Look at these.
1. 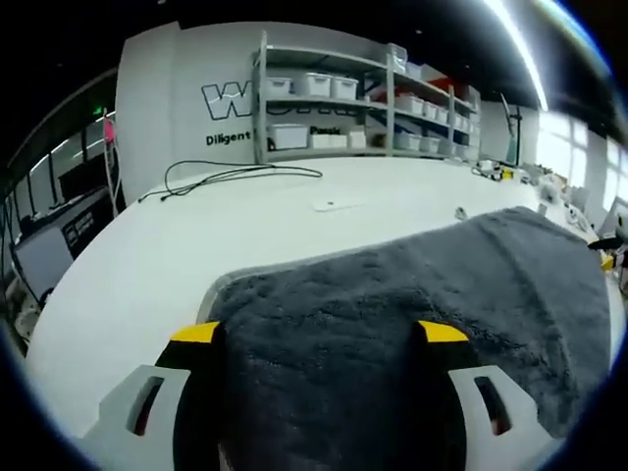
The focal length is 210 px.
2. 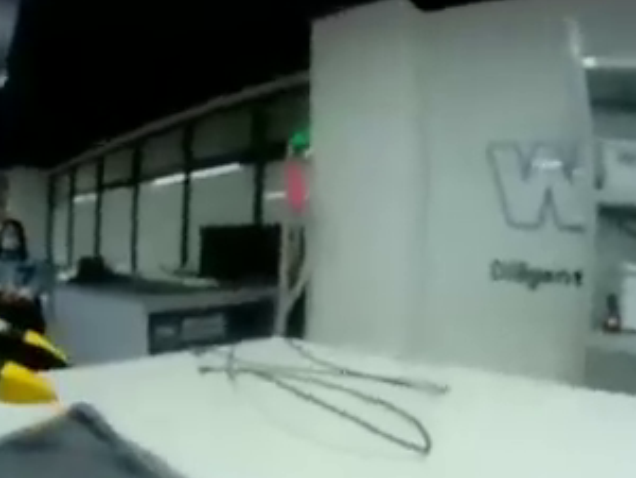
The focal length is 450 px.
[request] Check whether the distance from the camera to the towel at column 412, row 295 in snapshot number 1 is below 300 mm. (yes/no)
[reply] yes
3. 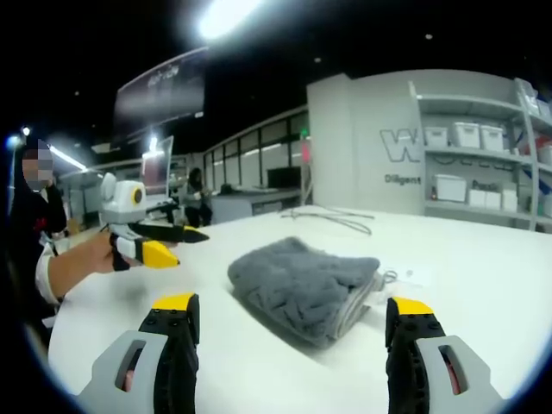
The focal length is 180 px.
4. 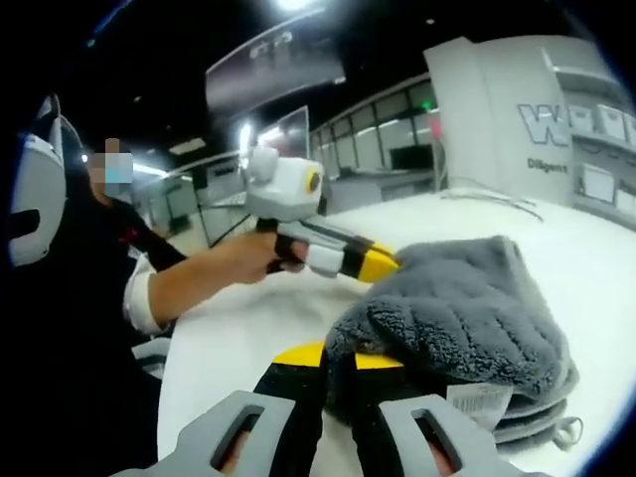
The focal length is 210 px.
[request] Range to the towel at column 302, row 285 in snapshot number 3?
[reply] 187 mm
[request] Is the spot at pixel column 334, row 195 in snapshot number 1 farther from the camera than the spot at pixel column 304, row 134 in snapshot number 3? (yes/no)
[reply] no
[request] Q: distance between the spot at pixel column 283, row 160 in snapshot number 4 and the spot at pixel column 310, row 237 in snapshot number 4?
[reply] 83 mm
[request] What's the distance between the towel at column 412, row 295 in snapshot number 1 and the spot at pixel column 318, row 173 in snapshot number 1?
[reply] 489 mm
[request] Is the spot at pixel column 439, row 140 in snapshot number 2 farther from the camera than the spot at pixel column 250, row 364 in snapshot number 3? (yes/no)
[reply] yes
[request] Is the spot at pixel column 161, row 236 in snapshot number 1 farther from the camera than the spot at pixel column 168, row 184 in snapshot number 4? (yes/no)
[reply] no
